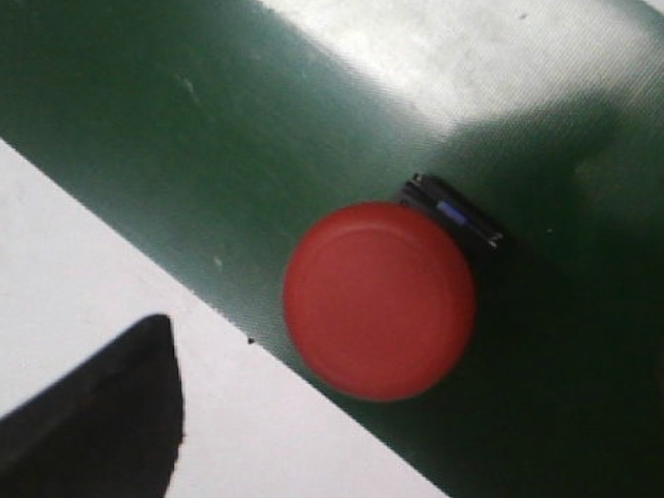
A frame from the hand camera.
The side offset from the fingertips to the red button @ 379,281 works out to 1 cm left.
